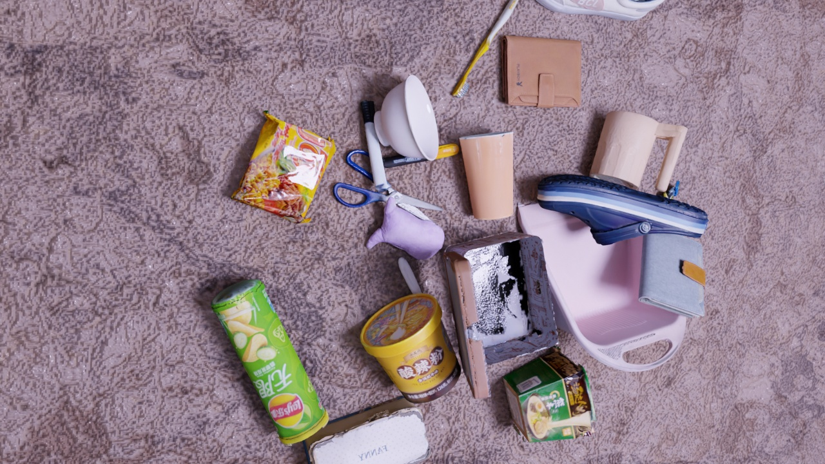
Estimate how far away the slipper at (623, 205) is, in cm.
90.0
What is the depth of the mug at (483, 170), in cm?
87.0
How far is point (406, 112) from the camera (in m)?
0.783
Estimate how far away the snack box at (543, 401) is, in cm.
90.8
